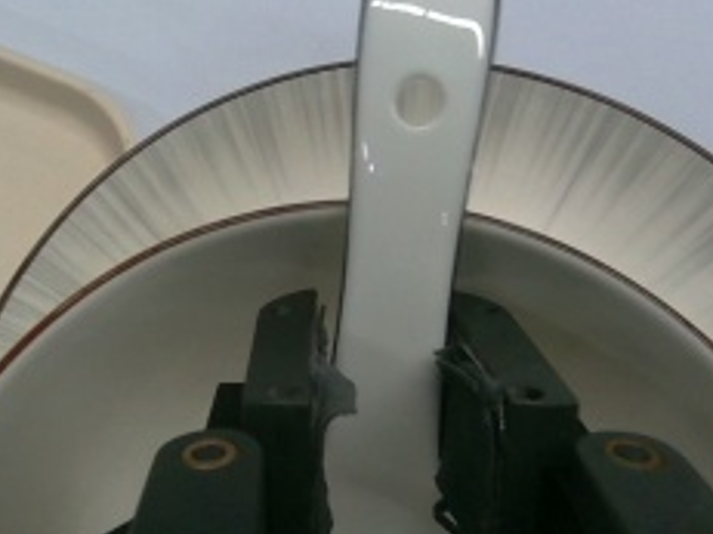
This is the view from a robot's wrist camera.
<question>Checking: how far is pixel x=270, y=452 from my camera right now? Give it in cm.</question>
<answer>About 7.1 centimeters</answer>
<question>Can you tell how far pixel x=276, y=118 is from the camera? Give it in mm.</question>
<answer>About 155 millimeters</answer>
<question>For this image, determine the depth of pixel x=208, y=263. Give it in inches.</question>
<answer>About 3.7 inches</answer>
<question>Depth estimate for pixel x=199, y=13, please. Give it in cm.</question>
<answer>About 20.1 centimeters</answer>
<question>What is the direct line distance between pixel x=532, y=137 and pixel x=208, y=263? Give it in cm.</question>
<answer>About 9.0 centimeters</answer>
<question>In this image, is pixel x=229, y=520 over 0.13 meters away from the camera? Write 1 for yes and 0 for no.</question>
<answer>0</answer>
